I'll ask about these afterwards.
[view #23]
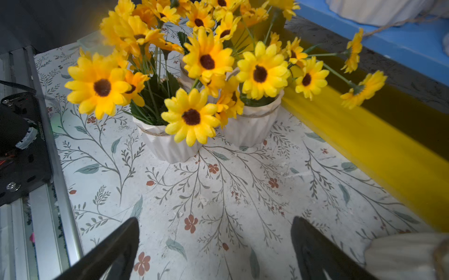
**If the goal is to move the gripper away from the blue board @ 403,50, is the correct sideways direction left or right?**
Left.

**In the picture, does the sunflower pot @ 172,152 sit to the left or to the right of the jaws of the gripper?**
Left.

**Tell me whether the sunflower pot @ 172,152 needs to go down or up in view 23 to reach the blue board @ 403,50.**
Up.

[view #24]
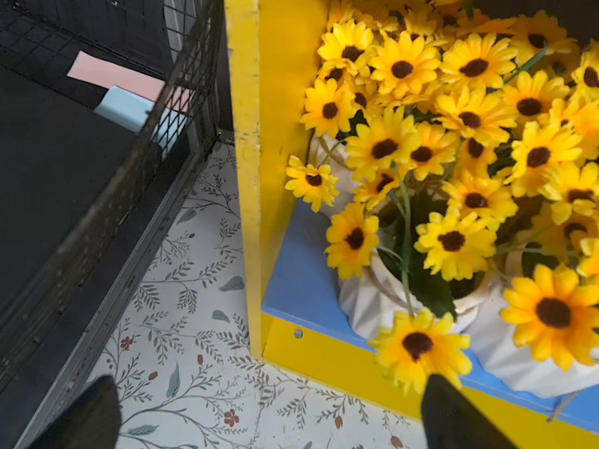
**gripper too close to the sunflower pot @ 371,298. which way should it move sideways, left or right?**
Left.

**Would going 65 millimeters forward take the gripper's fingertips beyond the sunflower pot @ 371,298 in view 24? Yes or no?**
No.

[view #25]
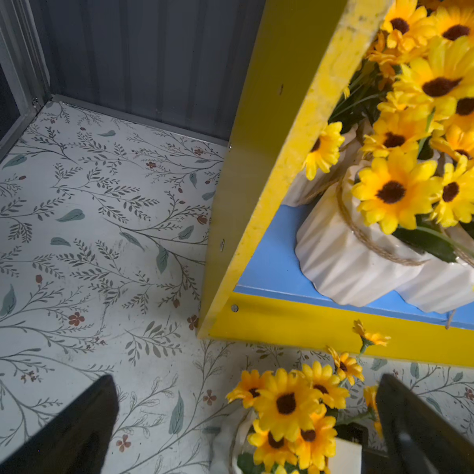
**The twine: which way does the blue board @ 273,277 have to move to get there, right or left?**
Right.

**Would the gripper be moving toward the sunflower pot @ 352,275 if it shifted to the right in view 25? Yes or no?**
Yes.

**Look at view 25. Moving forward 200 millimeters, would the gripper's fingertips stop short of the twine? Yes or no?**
No.

